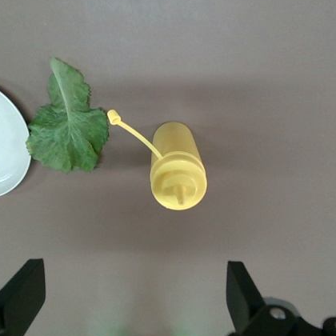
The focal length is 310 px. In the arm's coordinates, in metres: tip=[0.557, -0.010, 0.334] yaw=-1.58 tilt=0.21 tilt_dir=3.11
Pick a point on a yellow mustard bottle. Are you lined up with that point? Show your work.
Yellow mustard bottle: at (176, 164)
Where the gripper would land: (151, 124)
Gap right in the image ≈ 0.030 m
Gap up in the image ≈ -0.006 m
Image right, in the arm's axes = (cos(yaw), sin(yaw)) = (cos(-1.58), sin(-1.58)) = (-0.009, -1.000)
Image up, in the arm's axes = (-sin(yaw), cos(yaw)) = (1.000, -0.009)
Move = gap right × image right + gap up × image up = 0.030 × (-0.009, -1.000) + (-0.006) × (1.000, -0.009) = (-0.006, -0.030) m
Goal = tip + move = (0.557, -0.010) + (-0.006, -0.030) = (0.551, -0.040) m
Distance to move = √((-0.006)² + (-0.030)²) = 0.031 m
Lined up (within 0.02 m)? 0.031 ≥ 0.02, so no
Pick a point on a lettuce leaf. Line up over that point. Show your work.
Lettuce leaf: at (66, 126)
Where the gripper would land: (151, 124)
Gap right in the image ≈ -0.126 m
Gap up in the image ≈ 0.003 m
Image right, in the arm's axes = (cos(yaw), sin(yaw)) = (cos(-1.58), sin(-1.58)) = (-0.009, -1.000)
Image up, in the arm's axes = (-sin(yaw), cos(yaw)) = (1.000, -0.009)
Move = gap right × image right + gap up × image up = -0.126 × (-0.009, -1.000) + 0.003 × (1.000, -0.009) = (0.004, 0.126) m
Goal = tip + move = (0.557, -0.010) + (0.004, 0.126) = (0.561, 0.116) m
Distance to move = √(0.004² + 0.126²) = 0.126 m
Lined up before the move (within 0.02 m)? 0.126 ≥ 0.02, so no
